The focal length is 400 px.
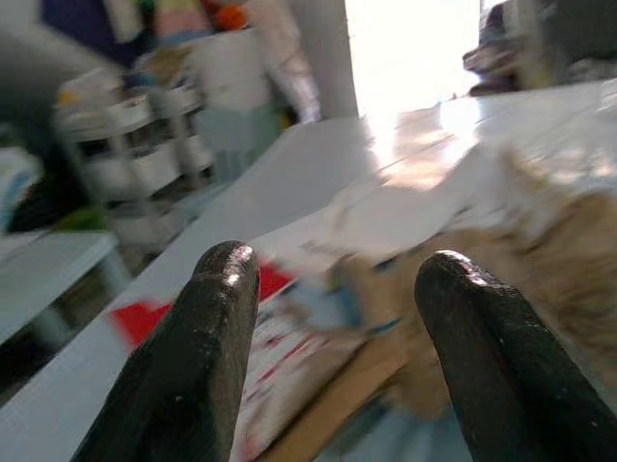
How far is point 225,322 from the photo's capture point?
0.224 feet

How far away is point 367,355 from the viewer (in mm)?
184

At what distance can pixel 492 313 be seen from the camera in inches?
2.76

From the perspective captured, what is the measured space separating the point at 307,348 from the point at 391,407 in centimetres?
5.0

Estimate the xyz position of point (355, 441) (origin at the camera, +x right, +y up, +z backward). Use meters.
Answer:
(0.020, -0.089, -0.167)

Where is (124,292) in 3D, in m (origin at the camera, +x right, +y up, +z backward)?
(-0.147, -0.049, -0.317)

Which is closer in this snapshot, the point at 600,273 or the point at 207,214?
the point at 600,273

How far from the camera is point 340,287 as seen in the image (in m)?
0.244

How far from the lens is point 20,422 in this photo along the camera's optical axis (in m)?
0.208

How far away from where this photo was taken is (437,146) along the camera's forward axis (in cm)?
52.8

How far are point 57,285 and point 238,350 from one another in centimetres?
104.3

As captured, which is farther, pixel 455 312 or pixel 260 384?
pixel 260 384

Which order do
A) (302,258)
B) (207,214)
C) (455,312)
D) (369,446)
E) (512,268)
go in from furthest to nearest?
(207,214), (302,258), (512,268), (369,446), (455,312)

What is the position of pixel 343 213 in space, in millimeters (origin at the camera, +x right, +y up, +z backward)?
(31, 16, -354)

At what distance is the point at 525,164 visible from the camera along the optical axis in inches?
10.86

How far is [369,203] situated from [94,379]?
24.6 cm

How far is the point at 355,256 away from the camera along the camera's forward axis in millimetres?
245

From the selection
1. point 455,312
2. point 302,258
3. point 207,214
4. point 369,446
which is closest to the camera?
point 455,312

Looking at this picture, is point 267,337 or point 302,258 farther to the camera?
point 302,258

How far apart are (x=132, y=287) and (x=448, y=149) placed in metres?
0.400

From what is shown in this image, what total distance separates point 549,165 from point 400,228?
0.686 feet

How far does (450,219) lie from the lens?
0.297 metres

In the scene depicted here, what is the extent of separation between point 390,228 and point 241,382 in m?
0.239
